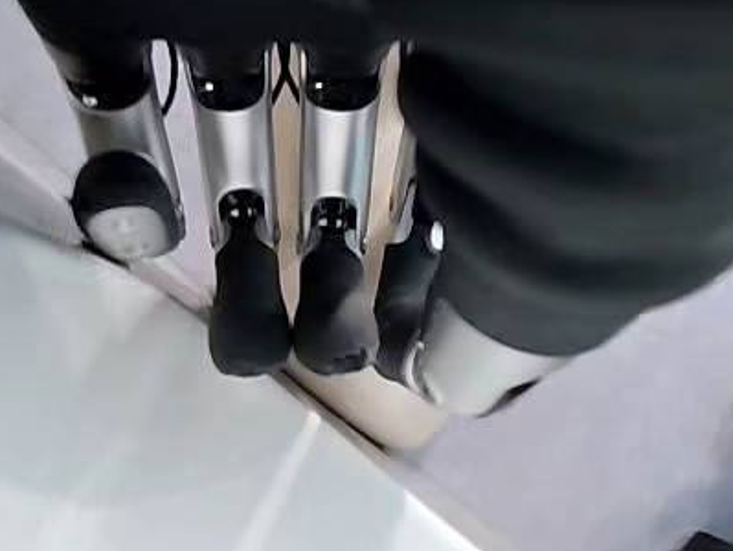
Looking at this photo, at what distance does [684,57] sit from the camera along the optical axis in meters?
0.046

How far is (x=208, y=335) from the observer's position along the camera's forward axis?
0.399 ft

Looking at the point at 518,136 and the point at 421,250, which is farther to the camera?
the point at 421,250

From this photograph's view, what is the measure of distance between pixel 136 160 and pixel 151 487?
0.198 feet

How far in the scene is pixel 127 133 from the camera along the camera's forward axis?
105 millimetres

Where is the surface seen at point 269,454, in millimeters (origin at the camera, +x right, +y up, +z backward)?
(-19, -35, -109)

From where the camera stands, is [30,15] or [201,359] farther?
[201,359]

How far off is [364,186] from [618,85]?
75mm

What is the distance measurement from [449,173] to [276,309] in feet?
0.205

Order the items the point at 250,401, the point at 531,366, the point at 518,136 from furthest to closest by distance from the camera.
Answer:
the point at 250,401 > the point at 531,366 > the point at 518,136

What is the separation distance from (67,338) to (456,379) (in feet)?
0.218

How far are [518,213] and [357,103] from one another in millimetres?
53

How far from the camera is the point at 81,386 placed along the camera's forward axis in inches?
3.51

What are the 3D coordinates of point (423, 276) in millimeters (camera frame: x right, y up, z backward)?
(11, 0, -120)

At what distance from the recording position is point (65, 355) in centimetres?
9.0

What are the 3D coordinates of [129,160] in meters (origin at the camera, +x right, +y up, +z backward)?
(-0.045, 0.022, -0.106)

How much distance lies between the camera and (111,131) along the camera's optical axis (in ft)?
0.340

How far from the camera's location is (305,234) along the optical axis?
131 mm

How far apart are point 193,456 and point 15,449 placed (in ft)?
0.113

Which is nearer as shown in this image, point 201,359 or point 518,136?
point 518,136

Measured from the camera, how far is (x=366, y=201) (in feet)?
0.414

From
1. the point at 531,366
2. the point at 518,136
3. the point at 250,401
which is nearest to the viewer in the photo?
the point at 518,136

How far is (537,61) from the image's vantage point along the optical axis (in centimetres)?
5.3
